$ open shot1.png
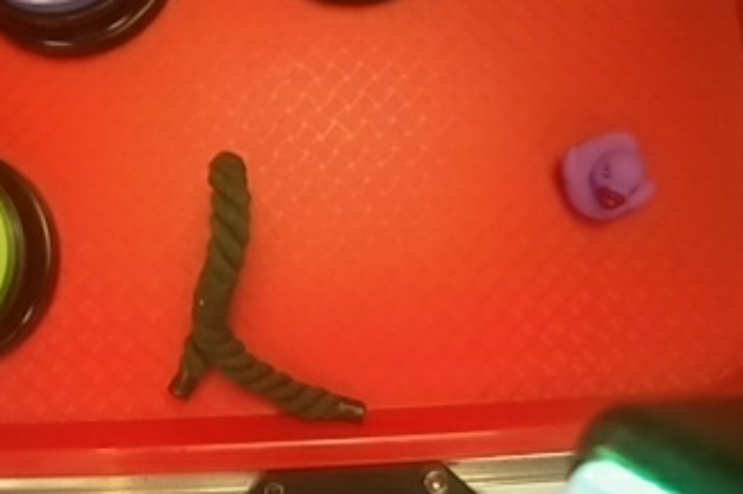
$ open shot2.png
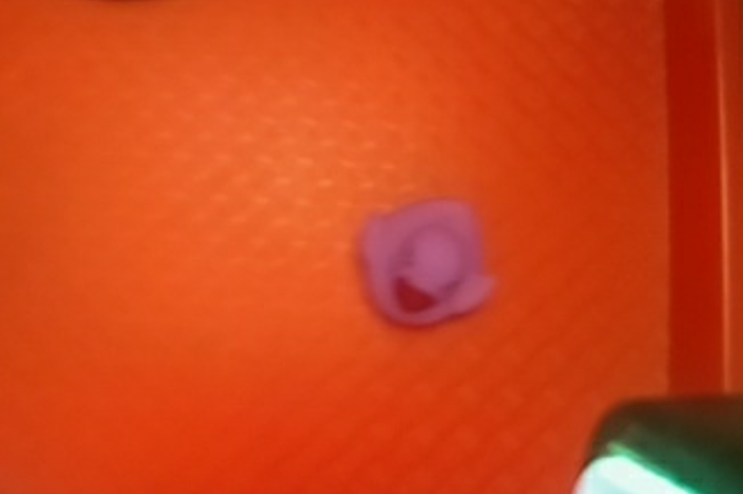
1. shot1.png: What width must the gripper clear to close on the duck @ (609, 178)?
roughly 0.035 m
